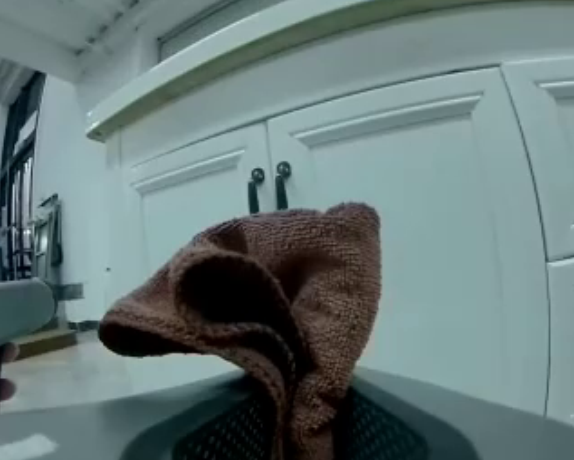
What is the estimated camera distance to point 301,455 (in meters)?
0.08

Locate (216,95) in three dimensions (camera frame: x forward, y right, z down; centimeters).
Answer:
(37.0, -10.4, -19.4)

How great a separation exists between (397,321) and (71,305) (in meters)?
3.16

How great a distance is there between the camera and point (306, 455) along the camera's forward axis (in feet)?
0.25

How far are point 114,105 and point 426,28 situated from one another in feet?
1.62

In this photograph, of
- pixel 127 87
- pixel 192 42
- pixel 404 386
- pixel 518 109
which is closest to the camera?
pixel 404 386

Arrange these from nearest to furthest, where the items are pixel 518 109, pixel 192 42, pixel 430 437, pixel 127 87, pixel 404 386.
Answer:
pixel 430 437
pixel 404 386
pixel 518 109
pixel 127 87
pixel 192 42

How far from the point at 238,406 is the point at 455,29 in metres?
0.40

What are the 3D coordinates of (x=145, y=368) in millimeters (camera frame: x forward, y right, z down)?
(423, -248, 237)

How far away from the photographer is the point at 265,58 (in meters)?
0.34

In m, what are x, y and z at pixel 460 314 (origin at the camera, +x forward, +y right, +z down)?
(0.249, 0.183, 0.090)

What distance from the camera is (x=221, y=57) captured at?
0.34 meters

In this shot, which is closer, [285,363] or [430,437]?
[430,437]

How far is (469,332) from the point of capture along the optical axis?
24.4 centimetres

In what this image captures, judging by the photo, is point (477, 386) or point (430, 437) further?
point (477, 386)

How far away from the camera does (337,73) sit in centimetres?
30.2

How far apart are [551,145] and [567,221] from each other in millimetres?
83

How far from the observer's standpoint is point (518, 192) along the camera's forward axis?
22.3cm

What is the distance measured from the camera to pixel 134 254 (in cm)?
42.8

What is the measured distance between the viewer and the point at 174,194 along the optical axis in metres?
0.40

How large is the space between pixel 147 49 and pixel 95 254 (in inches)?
74.85

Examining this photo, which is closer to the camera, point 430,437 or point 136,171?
point 430,437

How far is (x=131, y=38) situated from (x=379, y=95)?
118.67 inches
